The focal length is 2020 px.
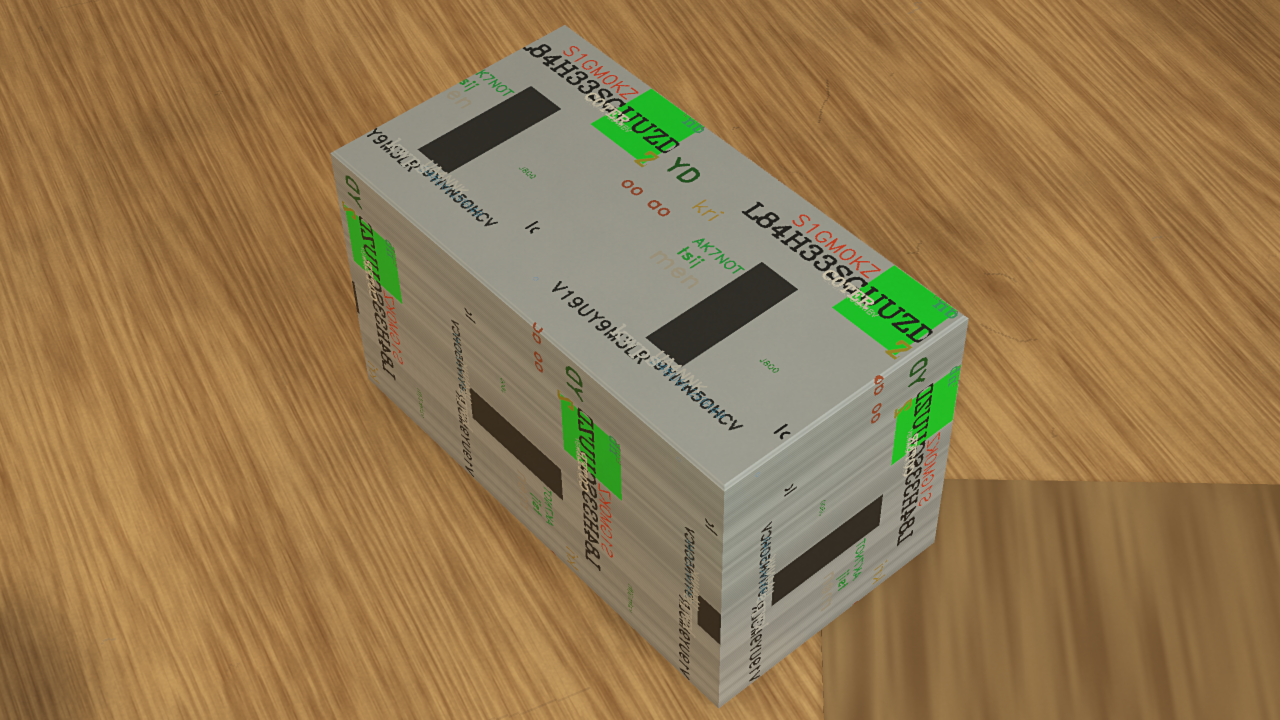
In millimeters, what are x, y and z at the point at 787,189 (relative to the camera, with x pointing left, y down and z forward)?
(-31, -36, 428)

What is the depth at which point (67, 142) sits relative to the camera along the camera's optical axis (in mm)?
556

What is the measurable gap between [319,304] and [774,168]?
12.7cm

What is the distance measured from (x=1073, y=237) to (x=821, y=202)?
66mm

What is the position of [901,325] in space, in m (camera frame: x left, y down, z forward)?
(-0.052, -0.007, 0.401)

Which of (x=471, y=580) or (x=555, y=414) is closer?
(x=555, y=414)

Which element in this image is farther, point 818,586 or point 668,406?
point 818,586

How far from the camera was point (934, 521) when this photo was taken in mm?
450

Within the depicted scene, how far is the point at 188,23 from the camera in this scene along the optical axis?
1.937 ft

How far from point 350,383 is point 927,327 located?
159 millimetres

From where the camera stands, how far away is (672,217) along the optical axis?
16.64 inches

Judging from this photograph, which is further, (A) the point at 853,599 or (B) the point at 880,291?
(A) the point at 853,599

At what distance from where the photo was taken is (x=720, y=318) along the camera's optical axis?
0.403 meters

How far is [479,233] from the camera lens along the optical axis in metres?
0.420

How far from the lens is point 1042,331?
50.3 cm

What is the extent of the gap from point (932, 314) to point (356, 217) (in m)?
0.130

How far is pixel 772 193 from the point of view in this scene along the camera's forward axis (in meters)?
0.427
